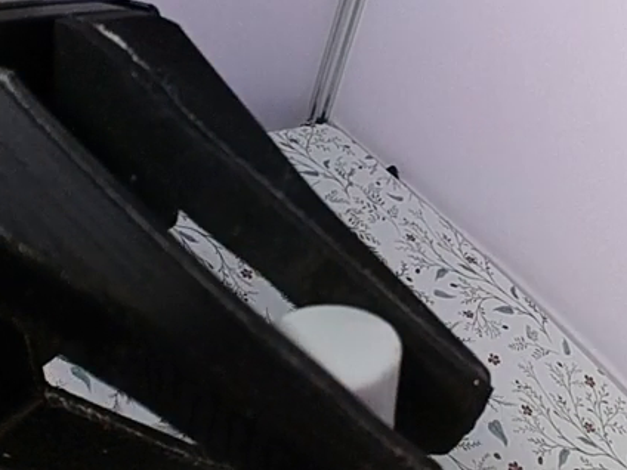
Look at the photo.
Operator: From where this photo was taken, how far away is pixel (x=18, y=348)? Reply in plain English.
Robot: The photo places pixel (x=18, y=348) at a depth of 2.4 inches.
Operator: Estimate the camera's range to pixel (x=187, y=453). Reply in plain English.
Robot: Pixel (x=187, y=453) is at a depth of 2.3 inches.
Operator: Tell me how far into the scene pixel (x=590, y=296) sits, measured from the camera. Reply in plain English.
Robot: Pixel (x=590, y=296) appears at a camera distance of 23.7 inches.
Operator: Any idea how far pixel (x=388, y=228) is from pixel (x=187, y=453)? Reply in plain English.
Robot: Between pixel (x=388, y=228) and pixel (x=187, y=453), the distance is 25.4 inches.
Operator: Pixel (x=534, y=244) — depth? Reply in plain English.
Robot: From where the picture was taken, pixel (x=534, y=244) is about 25.8 inches away.
